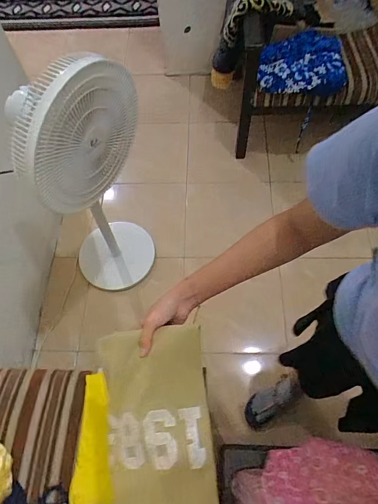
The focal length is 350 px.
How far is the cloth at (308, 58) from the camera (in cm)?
130.6
